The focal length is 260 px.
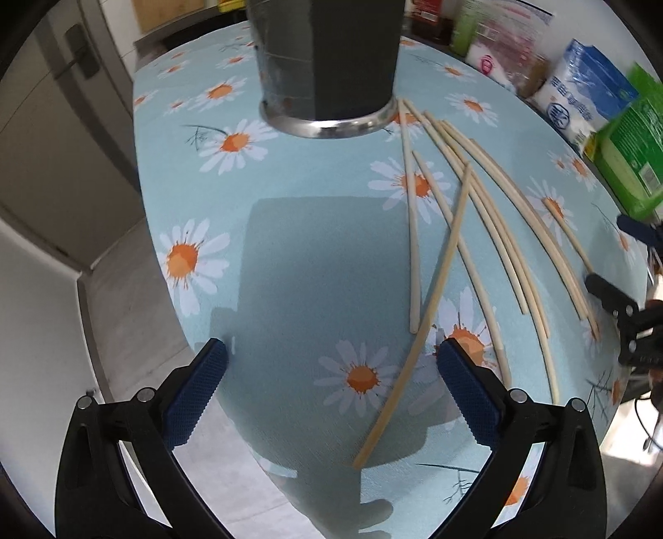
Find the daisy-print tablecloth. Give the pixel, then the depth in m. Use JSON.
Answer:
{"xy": [298, 257], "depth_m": 0.131}

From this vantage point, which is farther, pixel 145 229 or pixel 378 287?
pixel 145 229

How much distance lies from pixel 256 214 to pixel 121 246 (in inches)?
60.62

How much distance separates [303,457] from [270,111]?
227 mm

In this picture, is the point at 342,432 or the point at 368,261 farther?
the point at 368,261

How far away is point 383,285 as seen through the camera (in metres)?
0.13

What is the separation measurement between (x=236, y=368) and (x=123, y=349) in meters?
1.33

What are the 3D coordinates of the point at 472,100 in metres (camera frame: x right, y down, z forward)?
(0.153, -0.182, 0.200)

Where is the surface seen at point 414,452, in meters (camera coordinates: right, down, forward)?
(0.040, 0.087, 0.094)

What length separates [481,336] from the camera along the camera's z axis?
11.5 centimetres

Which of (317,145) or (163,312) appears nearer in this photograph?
(317,145)

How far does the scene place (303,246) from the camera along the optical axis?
5.26 inches

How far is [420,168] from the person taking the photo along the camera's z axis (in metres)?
0.15

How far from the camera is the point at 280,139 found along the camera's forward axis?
0.17m

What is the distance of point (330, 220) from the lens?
139mm

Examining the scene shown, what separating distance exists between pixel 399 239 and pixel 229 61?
334 mm

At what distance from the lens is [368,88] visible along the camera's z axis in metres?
0.14

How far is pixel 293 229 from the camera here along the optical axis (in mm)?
137

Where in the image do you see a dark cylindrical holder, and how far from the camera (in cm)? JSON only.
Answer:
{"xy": [327, 62], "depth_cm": 11.6}
